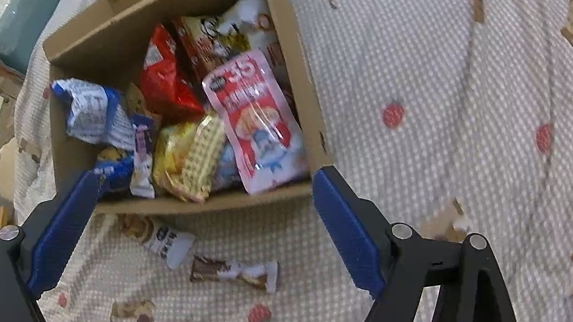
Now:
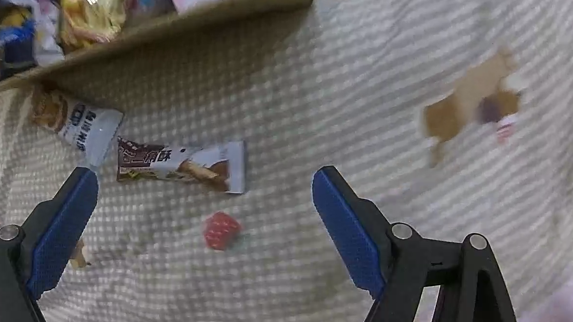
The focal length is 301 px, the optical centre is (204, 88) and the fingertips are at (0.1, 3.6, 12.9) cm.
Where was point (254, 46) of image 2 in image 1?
[289, 204]
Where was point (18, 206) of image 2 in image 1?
[95, 288]
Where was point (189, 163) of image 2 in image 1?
[243, 274]
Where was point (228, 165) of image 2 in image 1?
[267, 276]
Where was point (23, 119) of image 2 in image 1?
[108, 226]
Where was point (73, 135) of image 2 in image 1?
[158, 247]
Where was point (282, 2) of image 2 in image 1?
[307, 193]
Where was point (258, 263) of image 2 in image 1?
out of view
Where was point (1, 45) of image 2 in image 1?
[100, 173]
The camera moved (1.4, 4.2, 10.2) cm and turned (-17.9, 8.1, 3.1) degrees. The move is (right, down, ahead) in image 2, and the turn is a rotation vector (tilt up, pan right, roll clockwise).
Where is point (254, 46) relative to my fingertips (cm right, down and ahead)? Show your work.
In image 1: (289, 204)
Lens distortion: too large to triangulate
Depth by eye ≈ 17.1 cm
Right of the camera = (x - centre x) × depth / focal length = (254 - 204) × 17.1 / 301 = 2.8 cm
Down from the camera = (y - centre y) × depth / focal length = (46 - 88) × 17.1 / 301 = -2.4 cm
Offset = (right, down, depth) - fingertips = (2.8, -2.4, 17.1) - (0.1, 3.6, 12.9) = (2.7, -6.0, 4.2) cm
Between the fingers? no
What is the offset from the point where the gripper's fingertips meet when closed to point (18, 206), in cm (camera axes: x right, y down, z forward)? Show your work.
In image 1: (95, 288)
Lens distortion: too large to triangulate
Depth by eye ≈ 24.2 cm
Right of the camera ≈ -18.5 cm
Down from the camera ≈ 11.8 cm
Offset = (right, down, depth) - fingertips = (-18.5, 11.8, 24.2) - (0.1, 3.6, 12.9) = (-18.6, 8.2, 11.3) cm
Between the fingers? no
